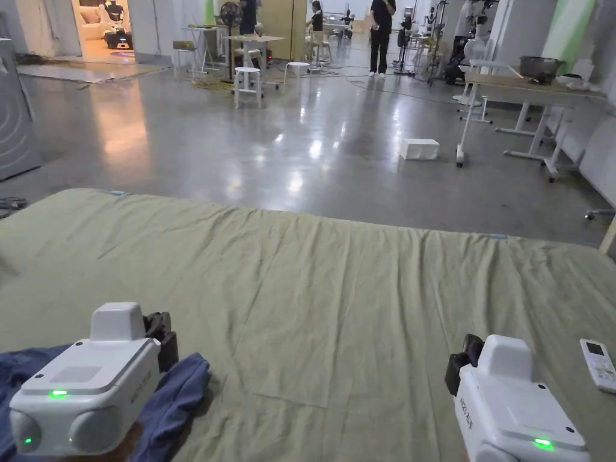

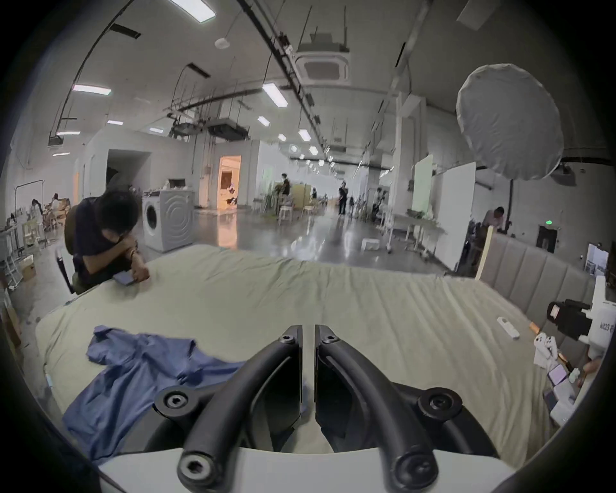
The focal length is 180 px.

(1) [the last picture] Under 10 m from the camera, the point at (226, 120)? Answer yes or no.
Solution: Yes
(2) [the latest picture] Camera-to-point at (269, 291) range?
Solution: 0.647 m
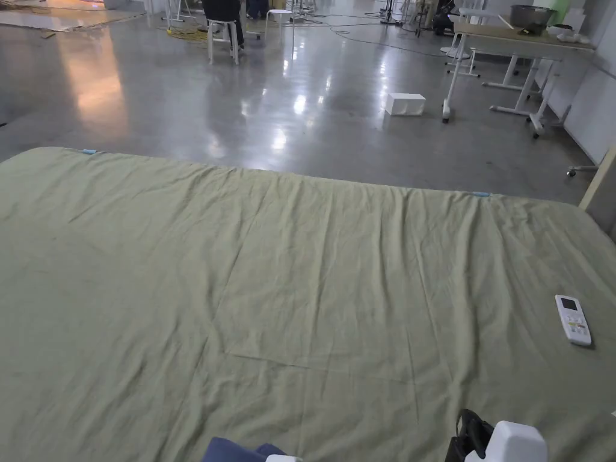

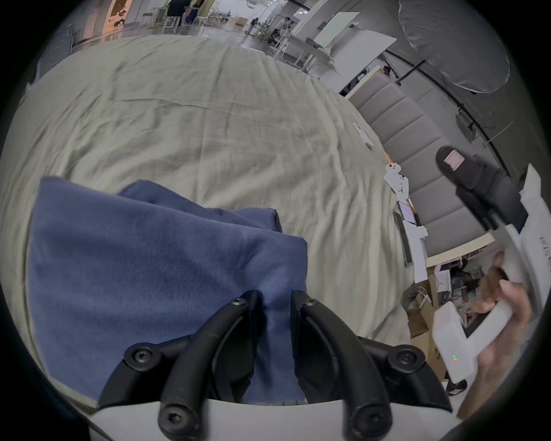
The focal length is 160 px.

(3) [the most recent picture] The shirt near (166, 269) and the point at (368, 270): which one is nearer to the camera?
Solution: The shirt near (166, 269)
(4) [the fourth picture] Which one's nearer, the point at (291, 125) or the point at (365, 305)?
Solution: The point at (365, 305)
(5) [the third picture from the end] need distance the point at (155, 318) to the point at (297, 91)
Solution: 5.182 m
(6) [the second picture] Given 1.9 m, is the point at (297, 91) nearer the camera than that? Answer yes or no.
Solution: No
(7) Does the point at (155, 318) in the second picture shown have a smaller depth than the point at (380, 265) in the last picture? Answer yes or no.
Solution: No
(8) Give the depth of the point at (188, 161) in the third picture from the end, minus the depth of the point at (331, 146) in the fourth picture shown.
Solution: 5.530 m
